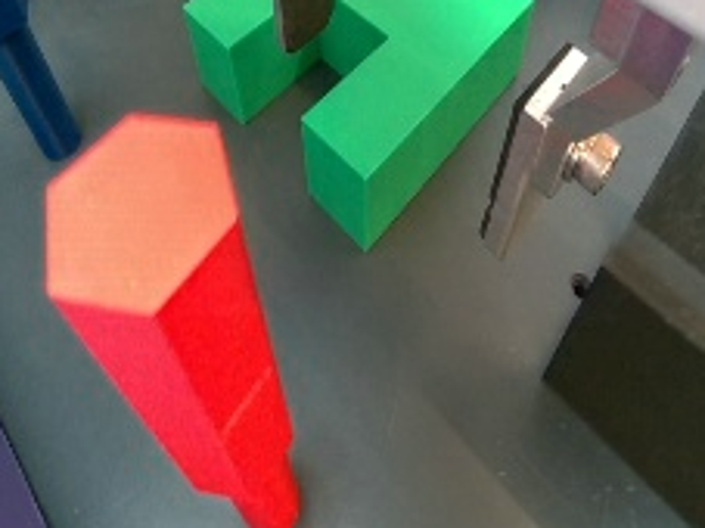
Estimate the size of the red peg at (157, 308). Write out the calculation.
True span ≈ 5.4 cm
Edges: (114, 129), (201, 488)
Apparent span = √((201 - 114)² + (488 - 129)²) = 369 px
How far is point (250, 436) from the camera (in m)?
0.079
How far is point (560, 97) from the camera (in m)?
0.101
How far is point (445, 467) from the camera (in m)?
0.138
